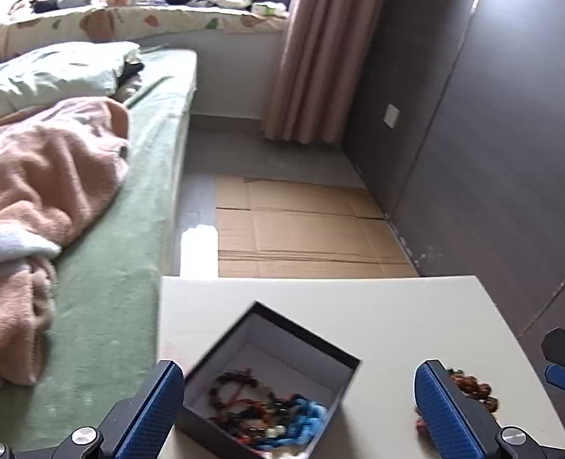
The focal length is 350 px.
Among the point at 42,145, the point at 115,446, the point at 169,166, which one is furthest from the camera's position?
the point at 169,166

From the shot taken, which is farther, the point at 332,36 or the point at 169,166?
the point at 332,36

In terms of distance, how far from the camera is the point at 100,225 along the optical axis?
414 mm

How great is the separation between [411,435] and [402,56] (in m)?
1.463

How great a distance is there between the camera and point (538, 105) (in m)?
0.677

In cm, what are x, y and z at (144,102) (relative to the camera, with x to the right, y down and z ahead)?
(-35.2, -33.1, 80.4)

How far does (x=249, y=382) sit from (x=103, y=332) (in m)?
0.151

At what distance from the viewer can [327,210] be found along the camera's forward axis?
1.381m

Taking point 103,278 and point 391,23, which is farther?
point 391,23

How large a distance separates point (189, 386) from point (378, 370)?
0.632 feet

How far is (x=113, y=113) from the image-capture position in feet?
1.906

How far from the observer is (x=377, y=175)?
1513 mm

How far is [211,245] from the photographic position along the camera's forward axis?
1102 millimetres

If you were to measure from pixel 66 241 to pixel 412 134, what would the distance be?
1225mm

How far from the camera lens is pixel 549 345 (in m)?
0.136

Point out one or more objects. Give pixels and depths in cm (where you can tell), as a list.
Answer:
- dark panelled wall (551, 130): 64.2 cm
- dark beaded bracelet (238, 389)
- open black box (329, 358): 27.7 cm
- green sheet (107, 284): 34.2 cm

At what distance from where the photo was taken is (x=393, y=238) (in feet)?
4.326

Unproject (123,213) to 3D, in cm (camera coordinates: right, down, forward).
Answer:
(-21.7, -2.6, 44.4)
